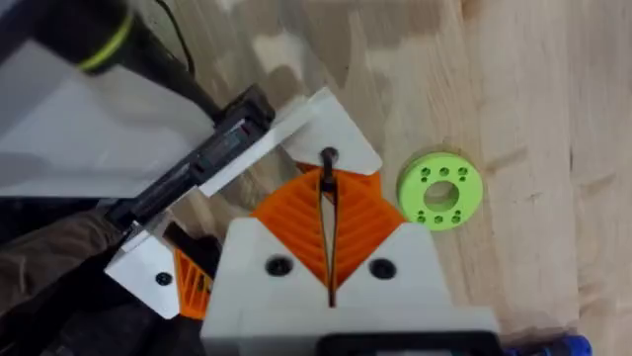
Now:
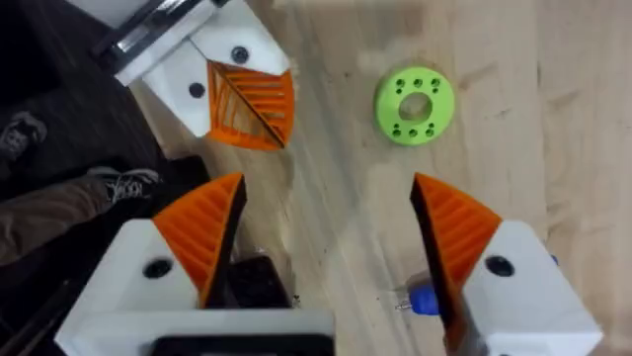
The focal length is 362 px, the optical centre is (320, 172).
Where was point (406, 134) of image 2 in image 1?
[431, 221]
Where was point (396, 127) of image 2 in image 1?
[421, 213]
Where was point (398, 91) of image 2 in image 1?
[423, 179]
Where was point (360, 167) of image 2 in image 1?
hidden
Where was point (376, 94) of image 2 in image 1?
[400, 181]
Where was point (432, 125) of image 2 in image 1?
[458, 212]
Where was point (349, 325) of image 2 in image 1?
out of view
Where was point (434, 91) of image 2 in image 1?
[461, 179]
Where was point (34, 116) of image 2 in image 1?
hidden
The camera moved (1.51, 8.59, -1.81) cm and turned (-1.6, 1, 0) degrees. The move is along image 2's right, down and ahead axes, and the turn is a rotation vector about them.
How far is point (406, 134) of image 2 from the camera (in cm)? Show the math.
In image 1: (431, 221)
Lens distortion: small
Corrected for the turn = (431, 221) rotated by (1.6, -1, 0) degrees = (424, 211)
Parallax in y = 211 − 134 = 77 px
Pixels from centre = 211 − 172 = 39 px
Depth = (focal length × move down − pixels from centre × move ahead) / parallax = (362 × 8.59 − 39 × (-1.81)) / 77 = (3109.58 − (-70.59)) / 77 = 3180.17 / 77 = 41.3 cm
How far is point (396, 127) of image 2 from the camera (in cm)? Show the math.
In image 1: (421, 213)
Lens distortion: small
Corrected for the turn = (421, 213) rotated by (1.6, -1, 0) degrees = (414, 203)
Parallax in y = 203 − 127 = 76 px
Pixels from centre = 203 − 172 = 31 px
Depth = (focal length × move down − pixels from centre × move ahead) / parallax = (362 × 8.59 − 31 × (-1.81)) / 76 = (3109.58 − (-56.11)) / 76 = 3165.69 / 76 = 41.7 cm
